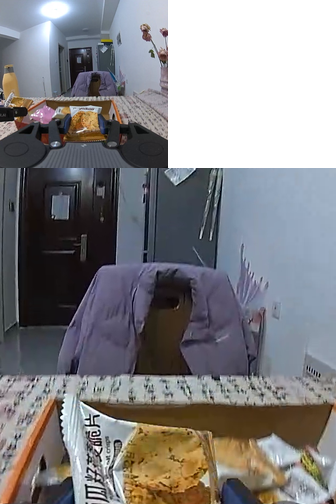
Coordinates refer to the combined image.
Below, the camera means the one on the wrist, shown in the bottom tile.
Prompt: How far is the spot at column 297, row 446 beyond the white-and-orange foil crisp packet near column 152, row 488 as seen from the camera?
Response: Approx. 0.31 m

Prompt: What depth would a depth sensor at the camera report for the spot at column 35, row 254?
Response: Approx. 4.55 m

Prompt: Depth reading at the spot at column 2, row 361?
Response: Approx. 3.27 m

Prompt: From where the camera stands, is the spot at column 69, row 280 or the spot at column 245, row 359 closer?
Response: The spot at column 245, row 359

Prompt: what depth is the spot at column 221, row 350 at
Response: Approx. 1.27 m

